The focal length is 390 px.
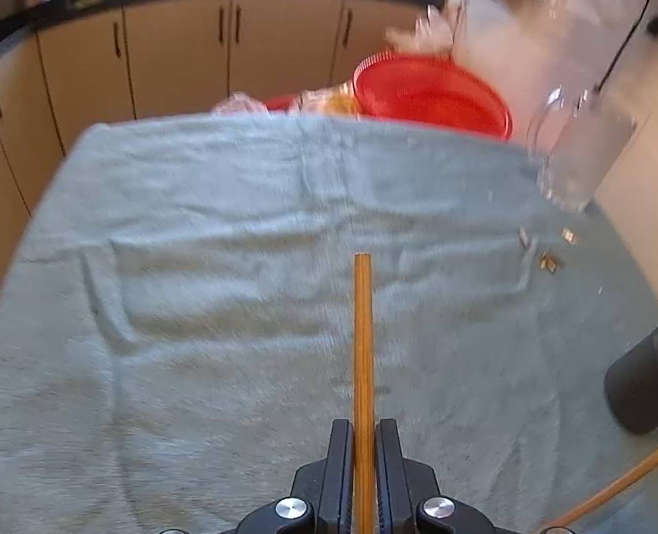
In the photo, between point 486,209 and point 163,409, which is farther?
point 486,209

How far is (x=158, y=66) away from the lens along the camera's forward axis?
1.17 metres

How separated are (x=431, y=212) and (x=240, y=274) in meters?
0.20

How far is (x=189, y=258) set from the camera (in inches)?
11.74

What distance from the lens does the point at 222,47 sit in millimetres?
1170

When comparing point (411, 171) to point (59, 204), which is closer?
point (59, 204)

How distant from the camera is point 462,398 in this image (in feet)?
0.81

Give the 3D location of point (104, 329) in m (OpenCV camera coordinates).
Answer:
(-0.164, 0.038, 0.247)

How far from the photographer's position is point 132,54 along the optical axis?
1.10 meters

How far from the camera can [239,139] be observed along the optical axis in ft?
1.38

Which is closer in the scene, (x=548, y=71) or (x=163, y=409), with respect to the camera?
(x=163, y=409)

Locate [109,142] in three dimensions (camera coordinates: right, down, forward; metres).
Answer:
(-0.266, -0.160, 0.404)

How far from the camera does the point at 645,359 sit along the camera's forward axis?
22.6 cm

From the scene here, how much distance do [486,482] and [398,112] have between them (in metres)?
0.82

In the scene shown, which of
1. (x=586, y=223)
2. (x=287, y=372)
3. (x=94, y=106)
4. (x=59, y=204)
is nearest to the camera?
(x=287, y=372)

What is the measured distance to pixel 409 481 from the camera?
0.08 metres

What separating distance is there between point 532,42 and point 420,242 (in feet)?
2.44

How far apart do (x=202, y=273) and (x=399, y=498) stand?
0.25 m

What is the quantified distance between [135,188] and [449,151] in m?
0.37

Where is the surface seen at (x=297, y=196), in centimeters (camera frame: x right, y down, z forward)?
(-3.0, -6.7, 36.3)

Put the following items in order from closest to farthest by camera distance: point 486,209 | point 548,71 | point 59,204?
point 59,204
point 486,209
point 548,71

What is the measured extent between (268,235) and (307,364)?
12.2cm

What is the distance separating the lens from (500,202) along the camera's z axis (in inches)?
16.23
